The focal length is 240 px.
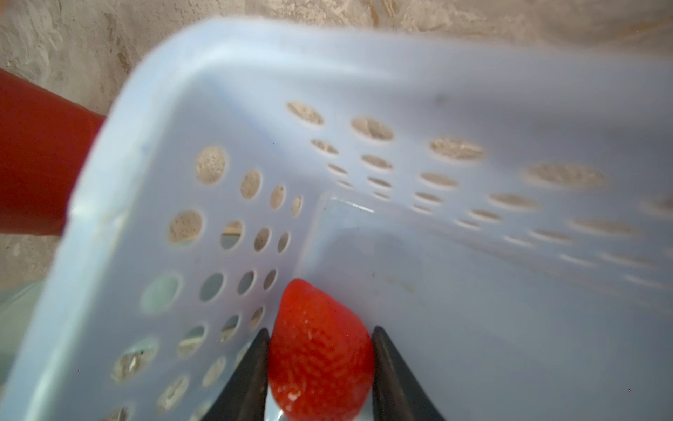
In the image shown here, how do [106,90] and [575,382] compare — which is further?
[106,90]

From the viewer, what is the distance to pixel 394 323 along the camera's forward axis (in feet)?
0.320

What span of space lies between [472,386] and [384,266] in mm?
50

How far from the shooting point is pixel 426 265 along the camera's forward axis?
0.318ft

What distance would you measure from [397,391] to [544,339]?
58mm

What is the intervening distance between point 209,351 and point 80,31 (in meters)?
0.318

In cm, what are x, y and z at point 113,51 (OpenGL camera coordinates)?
(-17.9, 12.5, -20.1)

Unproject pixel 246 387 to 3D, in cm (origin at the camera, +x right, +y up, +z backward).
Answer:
(-2.2, -4.9, -6.8)

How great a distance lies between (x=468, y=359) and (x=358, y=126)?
9.1 cm

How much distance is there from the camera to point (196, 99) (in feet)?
0.152

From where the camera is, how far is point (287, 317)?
0.081m

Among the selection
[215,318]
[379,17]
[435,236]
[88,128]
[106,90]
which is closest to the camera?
[215,318]

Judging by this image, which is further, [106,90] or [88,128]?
[106,90]

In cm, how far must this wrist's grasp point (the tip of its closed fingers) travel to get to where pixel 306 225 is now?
4.6

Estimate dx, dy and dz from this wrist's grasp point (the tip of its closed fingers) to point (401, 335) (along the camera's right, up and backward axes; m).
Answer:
(0.032, 0.002, -0.001)

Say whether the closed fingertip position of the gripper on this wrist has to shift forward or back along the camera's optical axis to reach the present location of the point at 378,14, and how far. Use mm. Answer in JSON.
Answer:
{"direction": "forward", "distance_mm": 31}

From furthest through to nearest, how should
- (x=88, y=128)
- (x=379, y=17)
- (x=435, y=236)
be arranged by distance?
(x=88, y=128) → (x=379, y=17) → (x=435, y=236)

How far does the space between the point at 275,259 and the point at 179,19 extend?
0.196 meters

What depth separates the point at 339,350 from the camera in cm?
7.6

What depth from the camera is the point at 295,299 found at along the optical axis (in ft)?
0.282

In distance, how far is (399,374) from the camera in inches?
2.77

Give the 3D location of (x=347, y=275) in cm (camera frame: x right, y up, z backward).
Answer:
(1.1, -2.8, -10.6)

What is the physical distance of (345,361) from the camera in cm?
7.6

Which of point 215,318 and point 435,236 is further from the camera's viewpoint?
point 435,236

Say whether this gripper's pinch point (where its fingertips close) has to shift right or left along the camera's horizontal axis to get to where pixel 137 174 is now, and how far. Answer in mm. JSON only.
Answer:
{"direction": "left", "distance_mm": 35}

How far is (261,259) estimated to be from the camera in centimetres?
8.5
